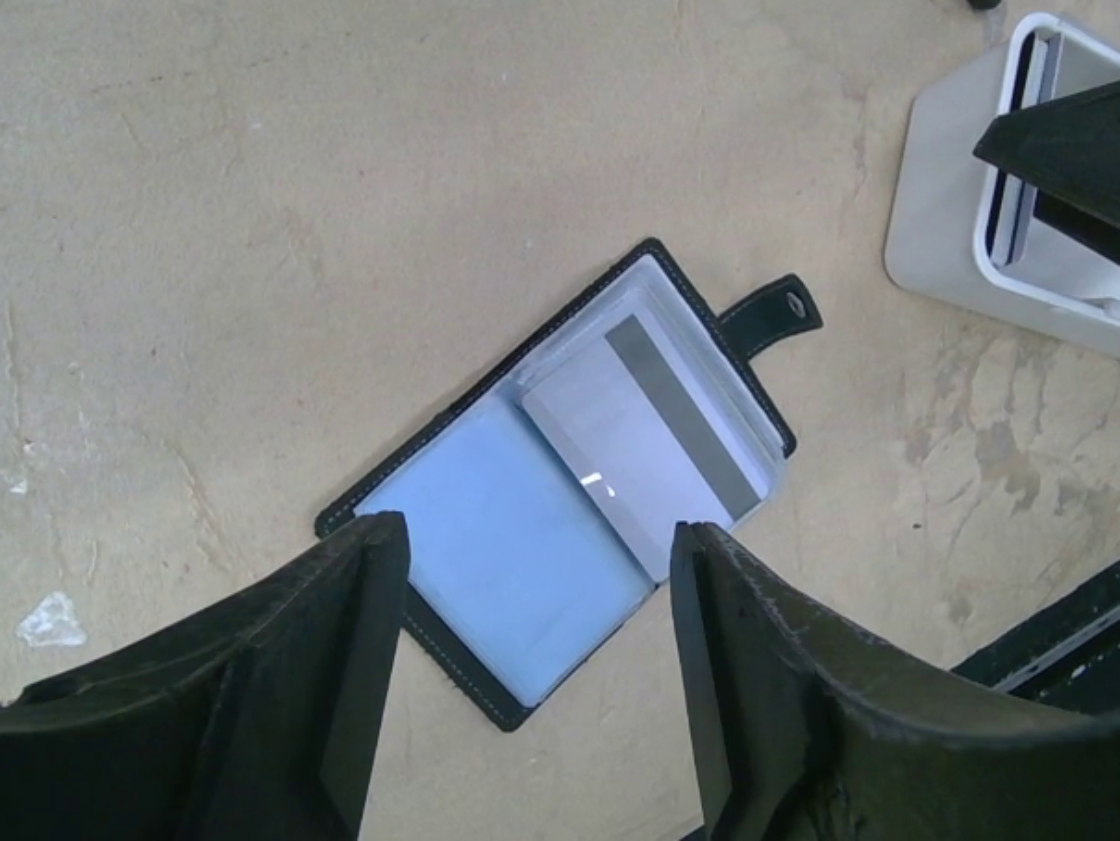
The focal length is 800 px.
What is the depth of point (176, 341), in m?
0.246
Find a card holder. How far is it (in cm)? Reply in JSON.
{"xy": [615, 438], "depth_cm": 27.8}
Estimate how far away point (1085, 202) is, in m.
0.228
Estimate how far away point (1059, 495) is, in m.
0.383
